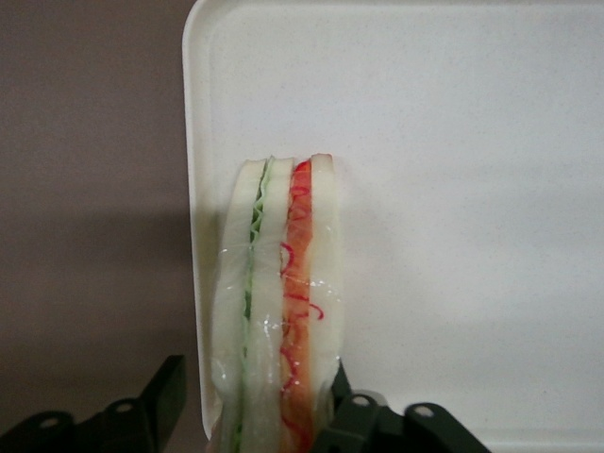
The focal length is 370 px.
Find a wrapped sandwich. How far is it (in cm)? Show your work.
Position in the image: (279, 311)
Edge pixels: (212, 303), (343, 303)
Apparent size = 343 - 212 = 131 px
True size ~ 5.3 cm
Depth = focal length * true size / apparent size = 370 * 5.3 / 131 = 15.0 cm
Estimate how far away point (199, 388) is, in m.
0.22
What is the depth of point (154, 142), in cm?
20.0
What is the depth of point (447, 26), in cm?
18.7
